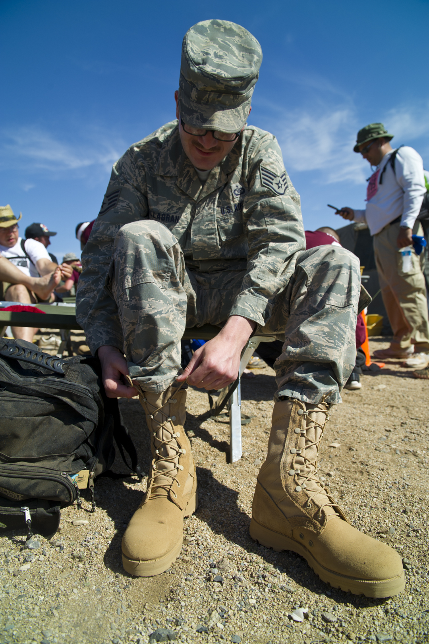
Measured across, the camouflage patrol cap near (218, 75) comes to 156 mm.
The camera sees the tan combat boot near (163, 488) at a depth of 839 mm.
A ruler laid along the tan combat boot near (163, 488) would read about 326 mm.
The longest measurement of the hiking boot on ground near (315, 511) is around 338 mm.
